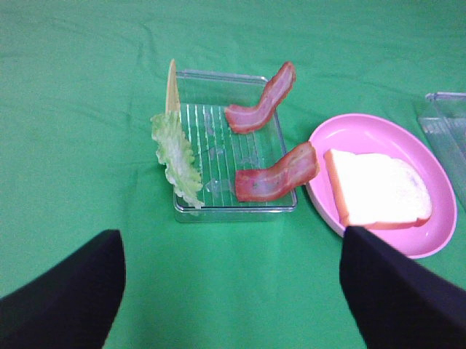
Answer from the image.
TCP to the pink plate at (358, 134) along tool axis (cm) ... 40
side offset the pink plate at (358, 134) (cm) ... 19 to the right
